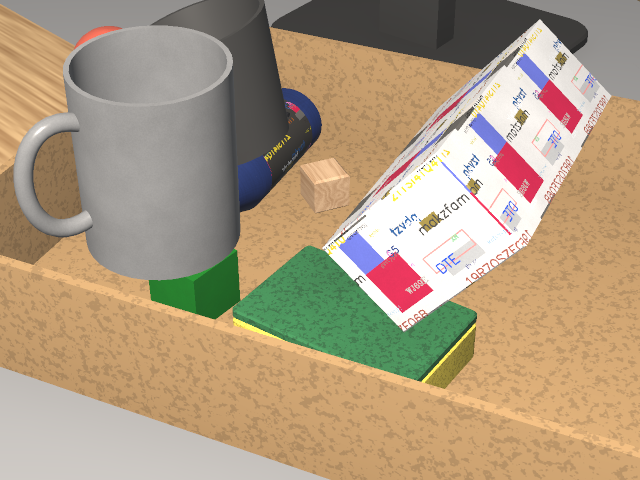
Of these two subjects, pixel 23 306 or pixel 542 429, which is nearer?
pixel 542 429

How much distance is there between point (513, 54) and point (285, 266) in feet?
0.560

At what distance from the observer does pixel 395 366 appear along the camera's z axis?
59.9 centimetres

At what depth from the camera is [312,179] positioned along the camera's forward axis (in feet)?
2.480

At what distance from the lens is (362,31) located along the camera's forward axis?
0.967 m

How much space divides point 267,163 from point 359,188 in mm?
71

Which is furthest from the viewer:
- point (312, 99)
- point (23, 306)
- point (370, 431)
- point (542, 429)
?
point (312, 99)

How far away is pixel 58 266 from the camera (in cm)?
72.3

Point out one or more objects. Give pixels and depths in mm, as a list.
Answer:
- box (471,180): 562 mm

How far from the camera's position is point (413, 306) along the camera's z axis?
0.608 m

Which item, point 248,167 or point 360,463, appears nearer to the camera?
point 360,463

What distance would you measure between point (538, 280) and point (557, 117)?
110mm

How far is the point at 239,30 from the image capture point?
672 millimetres

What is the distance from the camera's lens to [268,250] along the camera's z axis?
0.734 m

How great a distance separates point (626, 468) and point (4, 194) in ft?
1.238

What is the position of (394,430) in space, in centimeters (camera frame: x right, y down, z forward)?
(3.4, 8.7, 54.5)

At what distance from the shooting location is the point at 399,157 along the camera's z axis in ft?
2.242

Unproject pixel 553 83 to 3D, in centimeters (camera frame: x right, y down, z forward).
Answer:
(12.9, -8.6, 66.1)
